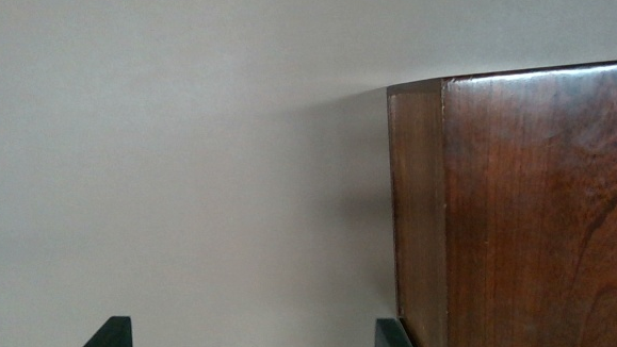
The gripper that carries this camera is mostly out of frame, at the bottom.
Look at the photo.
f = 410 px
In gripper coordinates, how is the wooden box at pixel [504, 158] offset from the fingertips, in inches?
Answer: 8.3 inches right / 2.7 inches up / 8.1 inches forward
